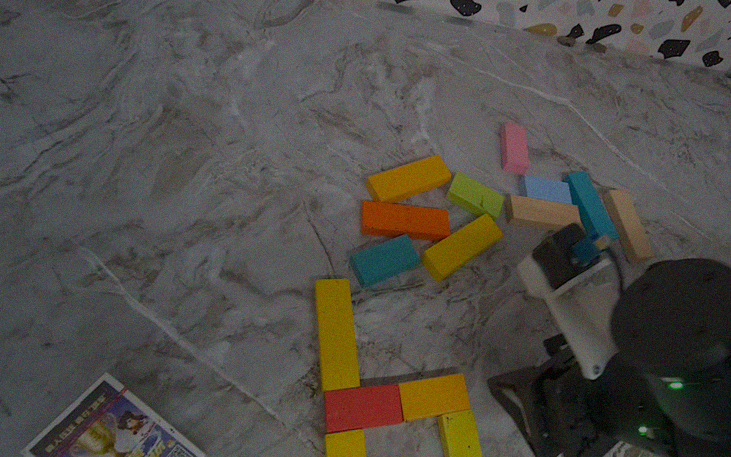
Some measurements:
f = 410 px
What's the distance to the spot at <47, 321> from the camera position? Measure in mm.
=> 331 millimetres
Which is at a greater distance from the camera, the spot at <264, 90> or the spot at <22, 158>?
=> the spot at <264, 90>
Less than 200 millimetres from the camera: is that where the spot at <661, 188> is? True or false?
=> false
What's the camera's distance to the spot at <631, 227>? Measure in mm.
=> 454 millimetres
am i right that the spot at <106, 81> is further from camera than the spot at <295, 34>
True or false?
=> false
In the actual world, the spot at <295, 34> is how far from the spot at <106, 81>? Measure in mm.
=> 197 millimetres
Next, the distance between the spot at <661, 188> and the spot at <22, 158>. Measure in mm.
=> 690 millimetres
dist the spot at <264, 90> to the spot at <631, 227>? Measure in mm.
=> 442 millimetres
